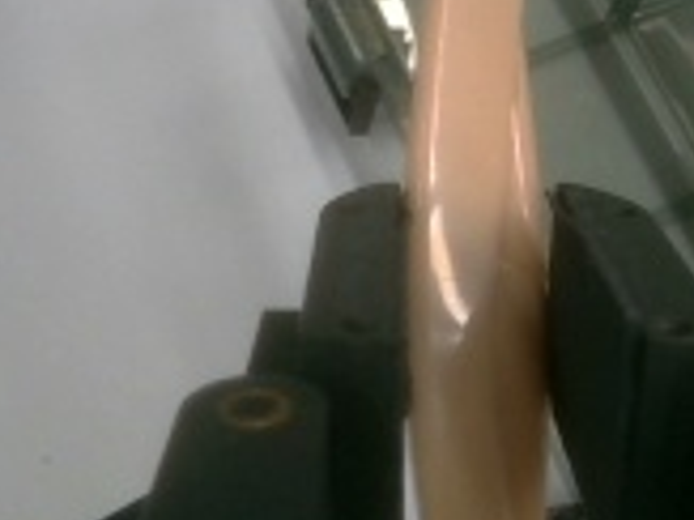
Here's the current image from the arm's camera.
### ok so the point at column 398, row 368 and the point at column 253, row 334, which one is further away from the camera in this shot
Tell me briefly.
The point at column 253, row 334, I'd say.

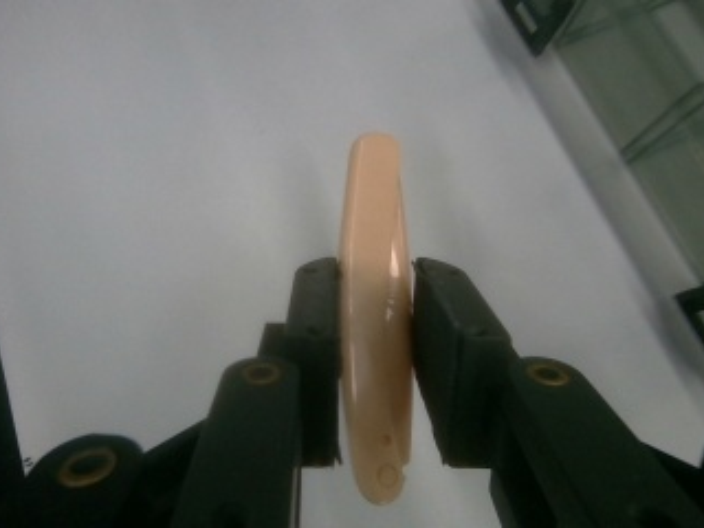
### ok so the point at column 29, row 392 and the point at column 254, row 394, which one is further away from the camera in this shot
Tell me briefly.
The point at column 29, row 392, I'd say.

